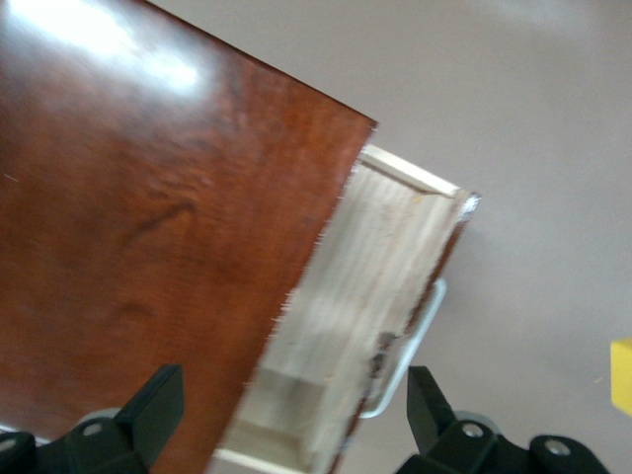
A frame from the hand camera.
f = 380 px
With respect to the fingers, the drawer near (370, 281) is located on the right.
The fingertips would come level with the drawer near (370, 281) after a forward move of 0.24m.
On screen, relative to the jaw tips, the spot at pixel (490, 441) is lower.
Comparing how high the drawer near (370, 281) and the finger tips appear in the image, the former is higher.
